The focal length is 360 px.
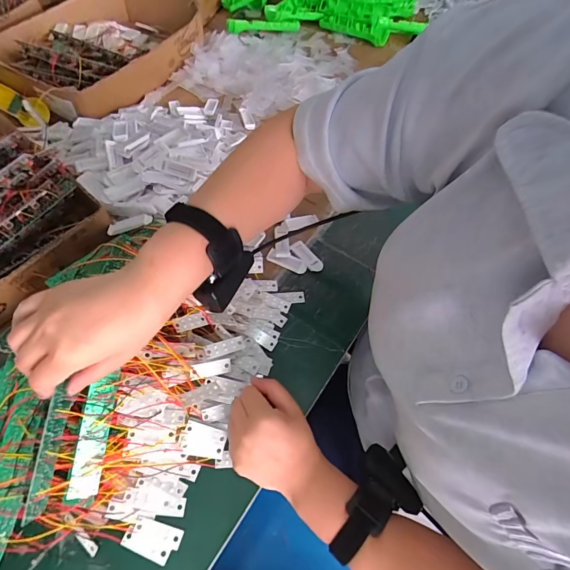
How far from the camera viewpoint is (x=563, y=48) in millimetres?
181

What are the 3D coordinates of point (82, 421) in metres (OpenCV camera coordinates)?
(-0.185, 0.125, 0.329)

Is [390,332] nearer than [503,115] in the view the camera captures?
No

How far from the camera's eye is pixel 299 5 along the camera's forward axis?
0.851m

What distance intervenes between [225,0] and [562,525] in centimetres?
110.6

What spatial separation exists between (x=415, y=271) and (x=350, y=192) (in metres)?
0.115

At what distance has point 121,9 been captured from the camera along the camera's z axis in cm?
83.3

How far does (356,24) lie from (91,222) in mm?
728

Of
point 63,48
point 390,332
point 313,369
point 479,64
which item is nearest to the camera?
point 479,64

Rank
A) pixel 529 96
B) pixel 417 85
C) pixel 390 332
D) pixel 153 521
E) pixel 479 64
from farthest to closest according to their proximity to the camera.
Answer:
pixel 153 521, pixel 390 332, pixel 417 85, pixel 479 64, pixel 529 96

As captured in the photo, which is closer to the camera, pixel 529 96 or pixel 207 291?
pixel 529 96

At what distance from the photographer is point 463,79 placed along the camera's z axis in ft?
0.727

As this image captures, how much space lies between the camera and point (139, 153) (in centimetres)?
50.8

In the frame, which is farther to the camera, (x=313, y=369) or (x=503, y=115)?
(x=313, y=369)

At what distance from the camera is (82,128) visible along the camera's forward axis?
1.922 ft

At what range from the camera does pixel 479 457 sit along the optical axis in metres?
0.229

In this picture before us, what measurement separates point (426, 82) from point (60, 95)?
0.620 m

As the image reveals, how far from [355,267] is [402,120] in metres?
0.283

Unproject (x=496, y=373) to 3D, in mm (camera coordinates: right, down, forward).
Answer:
(135, 56, 230)

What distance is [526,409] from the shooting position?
0.212 m

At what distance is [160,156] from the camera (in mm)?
498

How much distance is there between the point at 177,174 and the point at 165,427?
1.076ft

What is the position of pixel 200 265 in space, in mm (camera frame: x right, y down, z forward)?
(-73, -17, 311)
